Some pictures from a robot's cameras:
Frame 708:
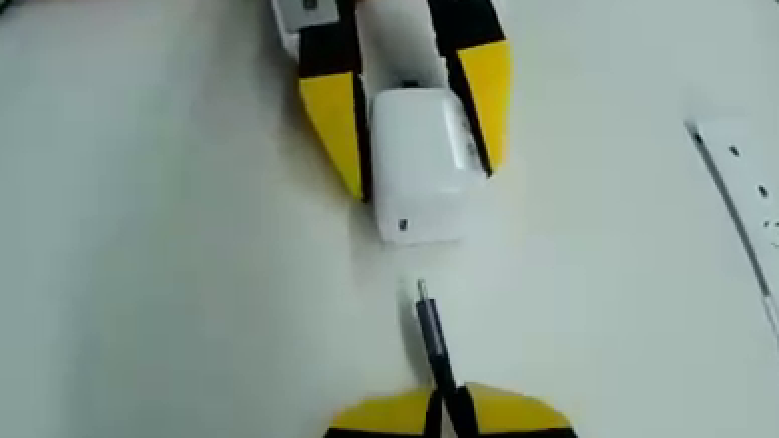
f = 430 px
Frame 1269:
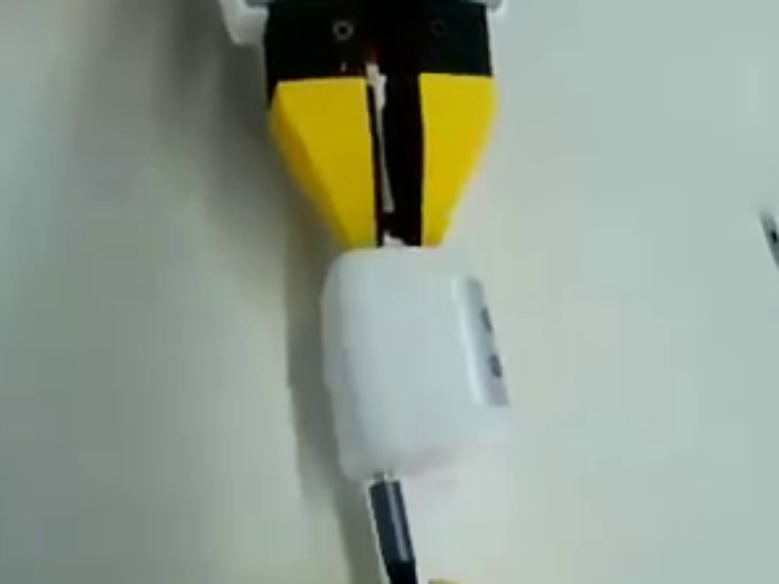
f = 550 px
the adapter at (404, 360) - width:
38mm.
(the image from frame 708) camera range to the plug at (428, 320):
134mm.
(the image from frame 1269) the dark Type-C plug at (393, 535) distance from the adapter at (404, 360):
40mm.
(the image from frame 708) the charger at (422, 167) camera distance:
140mm.
